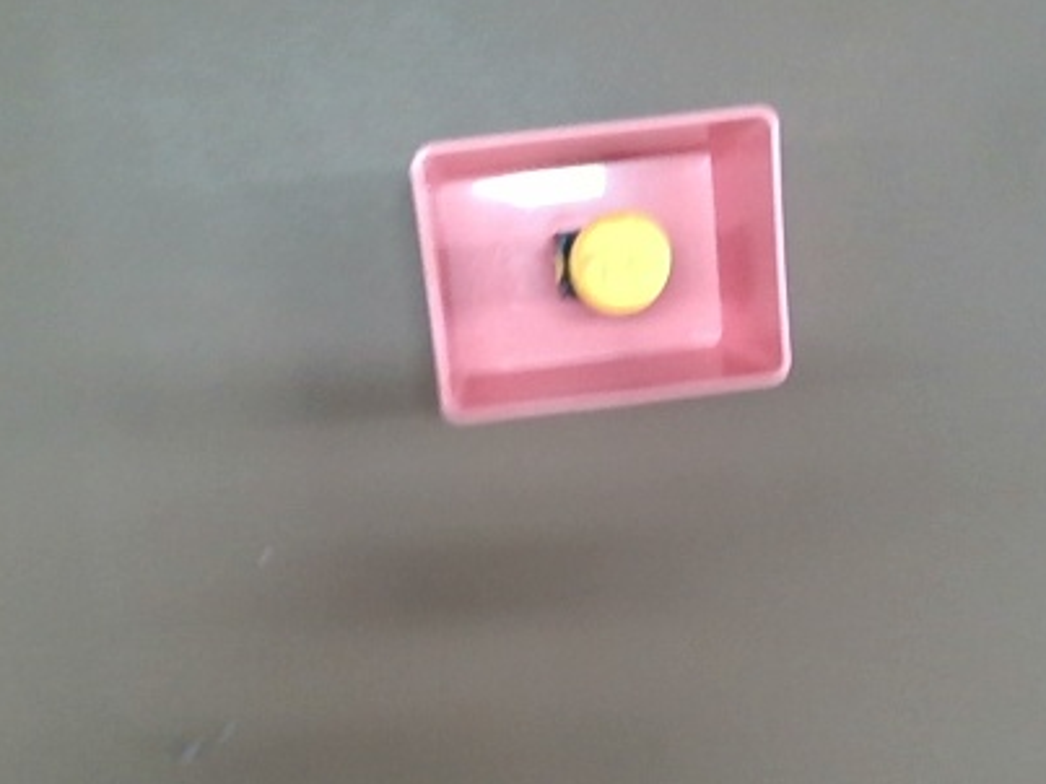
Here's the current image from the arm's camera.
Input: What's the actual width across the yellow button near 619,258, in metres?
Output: 0.04 m
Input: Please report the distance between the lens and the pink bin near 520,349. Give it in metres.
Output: 0.47 m
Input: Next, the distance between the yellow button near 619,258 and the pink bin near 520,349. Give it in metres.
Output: 0.10 m
